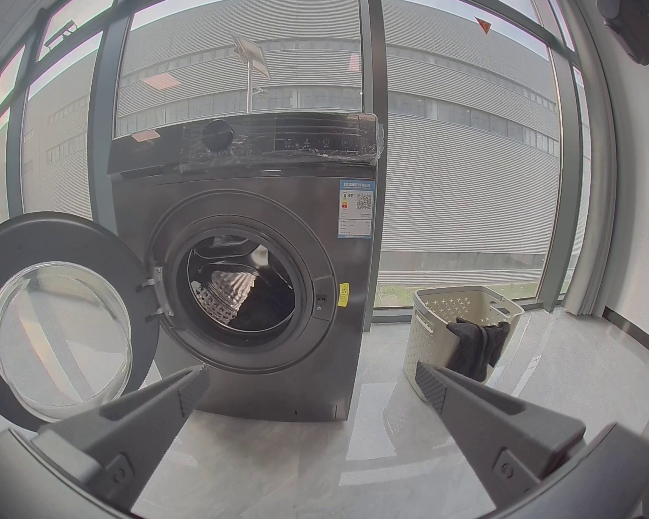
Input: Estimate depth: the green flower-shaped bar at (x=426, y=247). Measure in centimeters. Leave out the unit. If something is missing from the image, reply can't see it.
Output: can't see it
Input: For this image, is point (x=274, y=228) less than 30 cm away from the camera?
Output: No.
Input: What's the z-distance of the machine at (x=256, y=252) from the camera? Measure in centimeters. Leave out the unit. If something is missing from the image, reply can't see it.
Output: 55.4
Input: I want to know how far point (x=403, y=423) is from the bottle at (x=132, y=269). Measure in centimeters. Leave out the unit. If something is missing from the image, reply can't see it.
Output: can't see it
